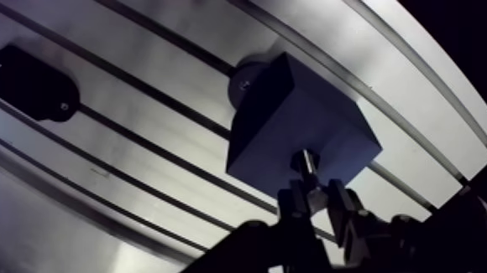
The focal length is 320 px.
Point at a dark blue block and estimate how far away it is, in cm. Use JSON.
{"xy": [296, 115], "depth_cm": 18.5}
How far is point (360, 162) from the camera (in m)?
0.204
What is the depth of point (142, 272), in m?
0.379
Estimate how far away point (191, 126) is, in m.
0.270
